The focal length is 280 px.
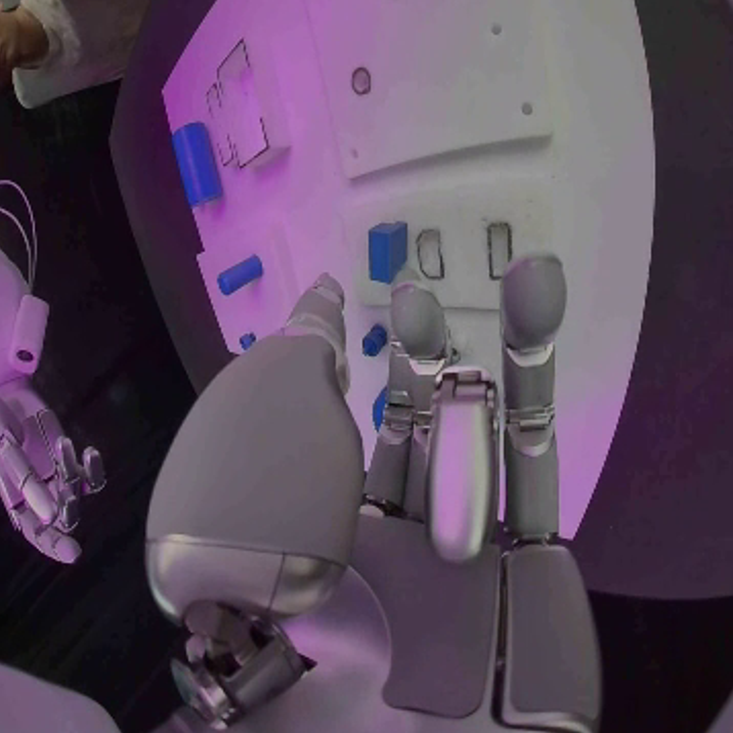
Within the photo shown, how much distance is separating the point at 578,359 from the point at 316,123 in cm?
18.3

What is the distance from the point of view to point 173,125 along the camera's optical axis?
20.8 cm

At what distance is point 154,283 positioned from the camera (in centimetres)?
41.7

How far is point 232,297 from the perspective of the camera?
0.25m

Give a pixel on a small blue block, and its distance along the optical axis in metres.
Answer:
[390, 248], 0.123 metres

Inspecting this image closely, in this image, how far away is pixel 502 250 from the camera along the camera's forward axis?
0.12 m

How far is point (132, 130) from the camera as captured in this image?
265mm

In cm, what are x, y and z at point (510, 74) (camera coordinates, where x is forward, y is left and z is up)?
(8.1, -6.1, 9.5)

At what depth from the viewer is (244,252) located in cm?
21.1

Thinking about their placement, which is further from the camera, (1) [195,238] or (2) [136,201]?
(2) [136,201]

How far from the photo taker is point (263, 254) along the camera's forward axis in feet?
0.66

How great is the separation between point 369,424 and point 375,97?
0.19 metres

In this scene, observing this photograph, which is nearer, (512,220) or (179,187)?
(512,220)

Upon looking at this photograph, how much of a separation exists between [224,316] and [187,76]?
0.665 feet

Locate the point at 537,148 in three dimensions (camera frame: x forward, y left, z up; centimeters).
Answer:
(9.3, -7.5, 7.4)

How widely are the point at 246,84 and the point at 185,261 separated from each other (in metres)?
0.24

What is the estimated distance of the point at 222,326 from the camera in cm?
28.3

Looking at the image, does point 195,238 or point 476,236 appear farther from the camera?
point 195,238
